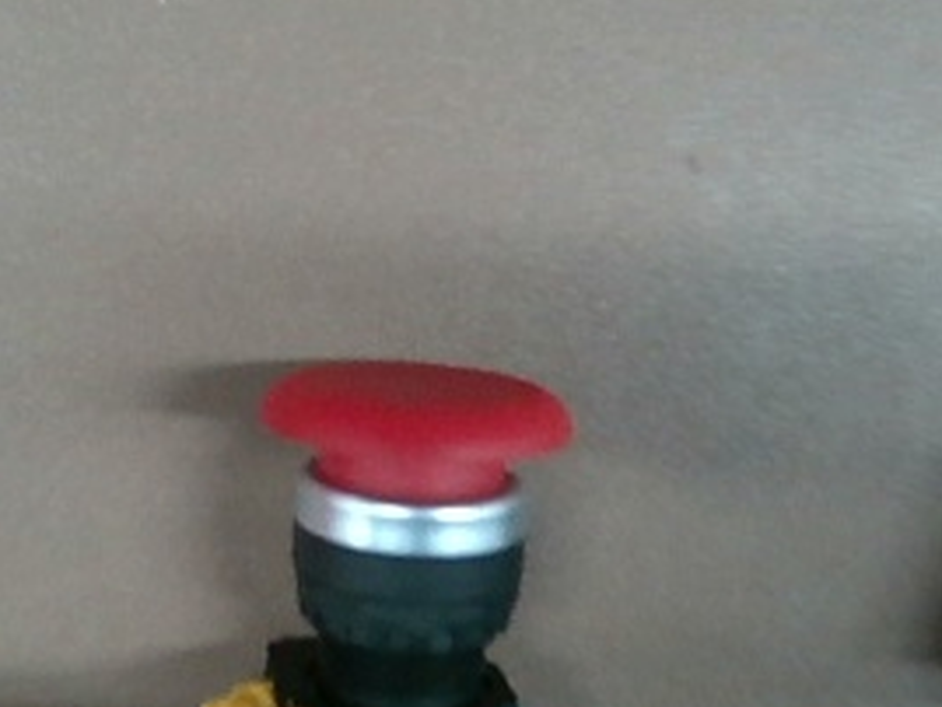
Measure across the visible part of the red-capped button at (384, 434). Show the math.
Physical span ≈ 3.6 cm
Edges: (278, 434), (572, 434)
Apparent span = 572 − 278 = 294 px
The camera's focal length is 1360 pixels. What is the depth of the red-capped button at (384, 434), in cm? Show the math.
Distance = focal length × physical span ÷ apparent span = 1360 × 3.6 ÷ 294 = 16.7 cm
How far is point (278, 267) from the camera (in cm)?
18.4
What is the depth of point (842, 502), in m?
0.197
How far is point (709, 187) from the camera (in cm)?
19.0
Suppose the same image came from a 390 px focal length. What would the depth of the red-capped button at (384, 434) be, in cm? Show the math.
Distance = focal length × physical span ÷ apparent span = 390 × 3.6 ÷ 294 = 4.8 cm
